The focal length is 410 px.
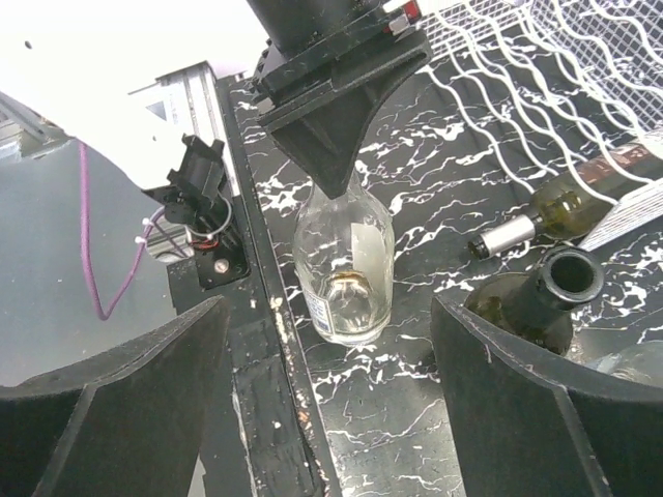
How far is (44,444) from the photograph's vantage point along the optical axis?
0.182ft

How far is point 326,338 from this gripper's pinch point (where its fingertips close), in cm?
30.1

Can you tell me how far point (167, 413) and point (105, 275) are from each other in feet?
1.813

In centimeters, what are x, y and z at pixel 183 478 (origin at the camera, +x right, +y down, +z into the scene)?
(-4.0, 6.1, 10.8)

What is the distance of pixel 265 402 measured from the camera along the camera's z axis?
47.4 centimetres

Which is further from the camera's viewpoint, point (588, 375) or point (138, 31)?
point (138, 31)

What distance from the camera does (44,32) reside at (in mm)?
327

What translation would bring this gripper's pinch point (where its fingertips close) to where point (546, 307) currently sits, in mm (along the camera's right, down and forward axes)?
(110, 8, 54)

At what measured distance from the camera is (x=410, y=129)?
58.8 cm

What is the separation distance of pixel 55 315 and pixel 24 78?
36.0 cm

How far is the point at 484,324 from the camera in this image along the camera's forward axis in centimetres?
11.4

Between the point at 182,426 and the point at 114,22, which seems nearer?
the point at 182,426

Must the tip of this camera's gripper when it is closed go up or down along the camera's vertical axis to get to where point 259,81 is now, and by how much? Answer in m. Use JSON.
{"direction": "up", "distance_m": 0.112}

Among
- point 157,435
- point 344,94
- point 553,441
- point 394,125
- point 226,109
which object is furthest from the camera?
point 226,109

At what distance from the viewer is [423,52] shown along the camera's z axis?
198mm

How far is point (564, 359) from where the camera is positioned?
0.293 ft

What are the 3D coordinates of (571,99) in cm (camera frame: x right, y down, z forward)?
(33.7, -21.5, 56.6)

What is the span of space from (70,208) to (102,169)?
3.09 inches

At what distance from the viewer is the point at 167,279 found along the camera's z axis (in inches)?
21.79

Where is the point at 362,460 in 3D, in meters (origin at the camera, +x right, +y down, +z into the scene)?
(0.032, 0.222, 0.433)

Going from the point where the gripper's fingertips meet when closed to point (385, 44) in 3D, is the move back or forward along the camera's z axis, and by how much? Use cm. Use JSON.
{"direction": "forward", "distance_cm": 5.7}

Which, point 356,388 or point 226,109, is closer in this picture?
point 356,388

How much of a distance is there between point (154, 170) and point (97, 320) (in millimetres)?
256

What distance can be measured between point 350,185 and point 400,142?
0.319 metres

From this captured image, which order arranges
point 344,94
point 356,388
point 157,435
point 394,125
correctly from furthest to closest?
point 394,125, point 356,388, point 344,94, point 157,435

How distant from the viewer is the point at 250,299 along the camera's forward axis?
1.731 feet

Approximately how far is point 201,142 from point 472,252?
0.336m
